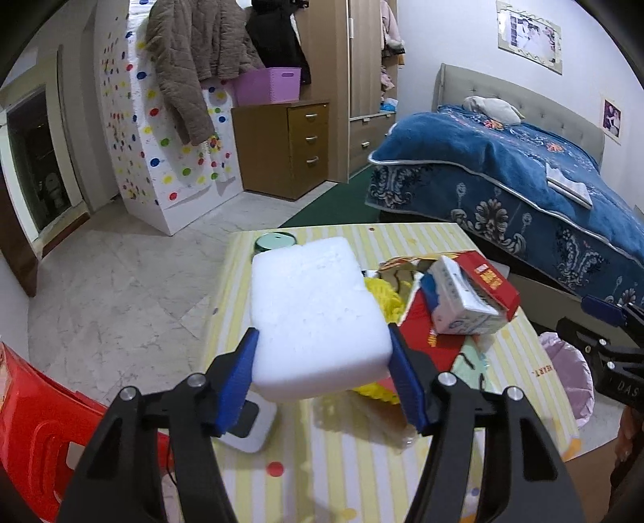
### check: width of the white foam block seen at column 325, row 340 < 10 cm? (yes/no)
Yes.

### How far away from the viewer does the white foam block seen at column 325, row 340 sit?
About 10.8 cm.

